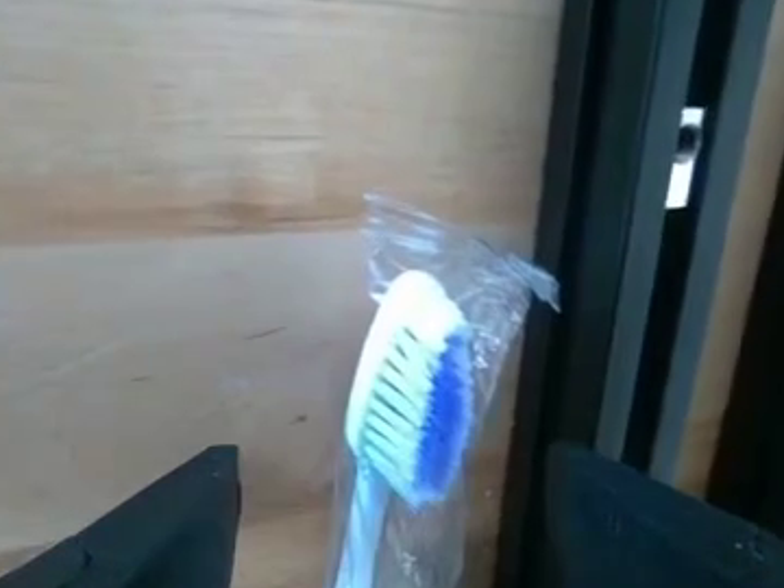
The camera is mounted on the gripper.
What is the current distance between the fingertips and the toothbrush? 21 millimetres
